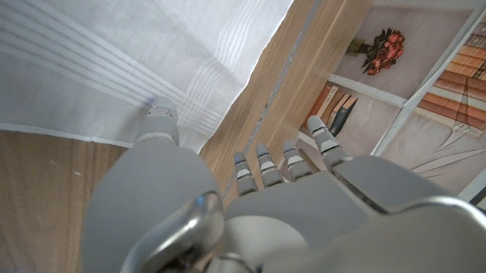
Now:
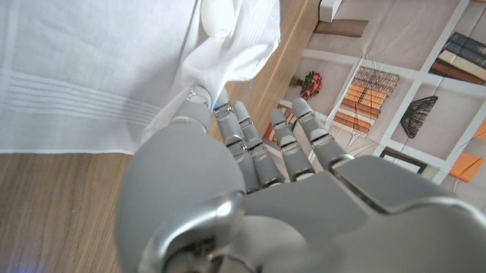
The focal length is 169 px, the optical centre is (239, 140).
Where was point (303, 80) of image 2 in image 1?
[370, 43]
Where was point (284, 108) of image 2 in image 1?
[335, 87]
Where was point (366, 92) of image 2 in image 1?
out of view
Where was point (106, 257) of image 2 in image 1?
out of view
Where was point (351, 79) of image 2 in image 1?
[464, 37]
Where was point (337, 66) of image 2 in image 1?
[438, 17]
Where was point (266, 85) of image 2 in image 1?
[314, 54]
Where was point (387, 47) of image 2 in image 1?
out of view
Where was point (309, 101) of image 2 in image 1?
[377, 77]
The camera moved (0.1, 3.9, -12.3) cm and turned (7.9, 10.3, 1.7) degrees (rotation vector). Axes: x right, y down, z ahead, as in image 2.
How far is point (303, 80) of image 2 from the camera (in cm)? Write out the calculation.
In image 1: (370, 43)
Lens distortion: small, but non-square pixels can throw off triangulation
Depth by eye ≈ 61.8 cm
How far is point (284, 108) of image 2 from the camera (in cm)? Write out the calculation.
In image 1: (335, 87)
Lens distortion: small
With the camera's turn undone = (335, 87) rotated by (-7.9, -10.3, -1.7) degrees = (295, 113)
Parallax in x = 295 − 284 = 11 px
Pixels from centre = 295 − 239 = 56 px
Depth = (focal length × move right − pixels from centre × move ahead) ÷ parallax = (169 × 0.1 − 56 × (-12.3)) ÷ 11 = (16.9 − (-688.8)) ÷ 11 = 705.7 ÷ 11 = 64.2 cm
